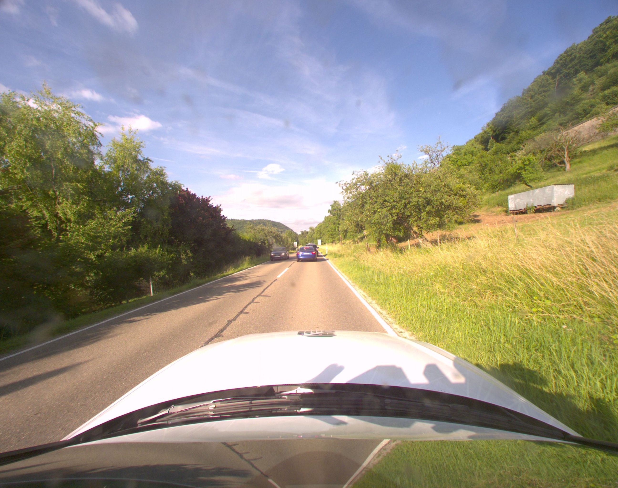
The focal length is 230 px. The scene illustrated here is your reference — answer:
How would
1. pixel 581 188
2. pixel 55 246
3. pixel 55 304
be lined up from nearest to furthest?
pixel 55 304 < pixel 55 246 < pixel 581 188

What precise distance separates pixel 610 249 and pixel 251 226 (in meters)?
44.5

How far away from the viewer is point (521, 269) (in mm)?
4810

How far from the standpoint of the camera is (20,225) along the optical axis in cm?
575

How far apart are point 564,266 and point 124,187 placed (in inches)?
700

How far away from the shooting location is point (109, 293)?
31.7 ft

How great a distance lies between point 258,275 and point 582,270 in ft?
36.3

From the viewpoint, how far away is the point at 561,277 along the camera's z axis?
346cm

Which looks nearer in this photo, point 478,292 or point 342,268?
point 478,292

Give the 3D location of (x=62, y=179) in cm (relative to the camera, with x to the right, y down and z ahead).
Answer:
(-1220, -303, 1126)

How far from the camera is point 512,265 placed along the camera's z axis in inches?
195

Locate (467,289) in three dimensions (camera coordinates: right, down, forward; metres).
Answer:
(3.67, 1.11, 5.51)

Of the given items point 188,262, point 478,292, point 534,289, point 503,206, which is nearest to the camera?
point 534,289

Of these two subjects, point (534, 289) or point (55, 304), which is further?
point (55, 304)

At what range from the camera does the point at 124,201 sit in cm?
1419

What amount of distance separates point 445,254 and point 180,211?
57.5ft

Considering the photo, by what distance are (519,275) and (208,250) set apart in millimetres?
18887

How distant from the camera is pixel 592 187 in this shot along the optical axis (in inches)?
882

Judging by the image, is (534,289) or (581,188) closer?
(534,289)

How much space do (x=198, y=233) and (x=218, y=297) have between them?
1347cm

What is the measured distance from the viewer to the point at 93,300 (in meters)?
8.80

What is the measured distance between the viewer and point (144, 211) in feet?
48.5

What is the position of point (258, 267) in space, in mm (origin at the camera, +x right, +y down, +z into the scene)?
(-3976, 1802, 16887)
